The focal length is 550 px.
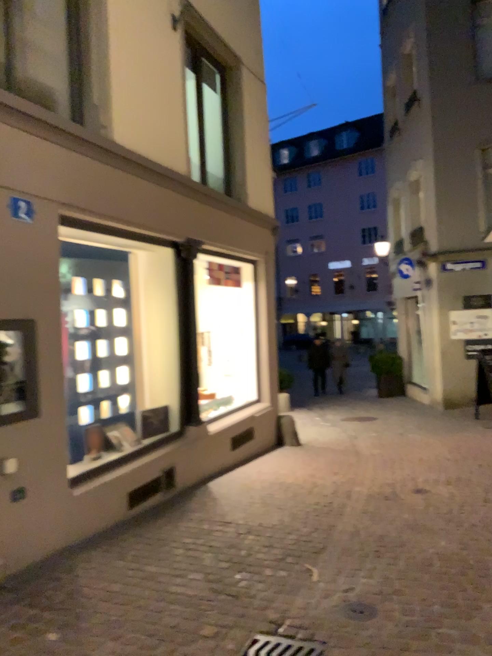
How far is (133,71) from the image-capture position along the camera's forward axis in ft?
15.6

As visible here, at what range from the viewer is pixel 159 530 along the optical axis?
4203 mm

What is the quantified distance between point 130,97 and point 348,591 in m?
4.14

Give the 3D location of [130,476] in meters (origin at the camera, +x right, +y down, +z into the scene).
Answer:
(-0.97, 1.32, 4.63)

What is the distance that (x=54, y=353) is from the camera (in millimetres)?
3754

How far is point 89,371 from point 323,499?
7.90ft

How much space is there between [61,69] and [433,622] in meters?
4.52

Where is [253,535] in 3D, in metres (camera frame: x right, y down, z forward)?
(0.07, 1.60, 4.07)

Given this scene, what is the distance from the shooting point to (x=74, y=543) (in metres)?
3.90

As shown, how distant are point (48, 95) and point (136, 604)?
11.9ft

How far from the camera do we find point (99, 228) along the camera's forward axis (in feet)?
14.4

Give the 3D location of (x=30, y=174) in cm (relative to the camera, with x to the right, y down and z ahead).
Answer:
(-141, -96, 359)

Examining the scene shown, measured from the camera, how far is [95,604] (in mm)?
3021

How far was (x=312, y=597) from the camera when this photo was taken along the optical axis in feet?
10.1

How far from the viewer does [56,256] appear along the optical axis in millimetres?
3811

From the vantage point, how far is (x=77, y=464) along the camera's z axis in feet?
15.2

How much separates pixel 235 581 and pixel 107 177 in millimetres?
3122
